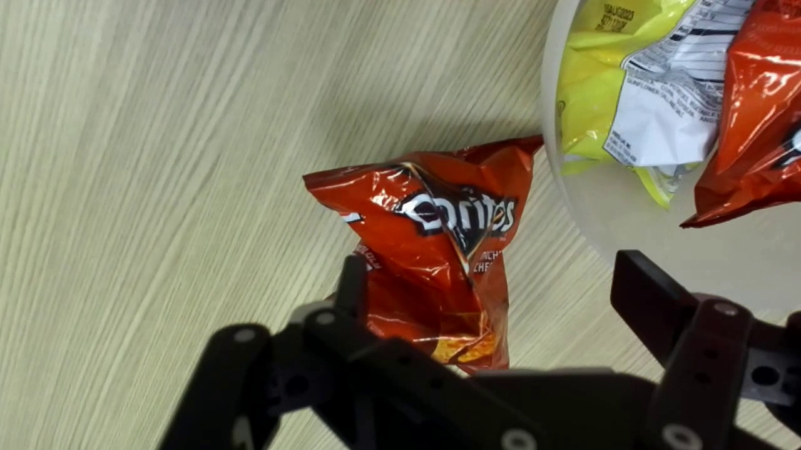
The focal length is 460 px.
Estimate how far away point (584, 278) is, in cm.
29.9
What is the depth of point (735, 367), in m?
0.089
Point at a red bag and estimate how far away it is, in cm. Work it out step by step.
Location: (763, 119)
Edge pixels: (740, 30), (740, 216)
Apparent size = 216 − 30 = 186 px
Real size ≈ 7.3 cm
Depth = focal length × real size ÷ apparent size = 460 × 7.3 ÷ 186 = 18.1 cm
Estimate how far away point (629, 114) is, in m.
0.177
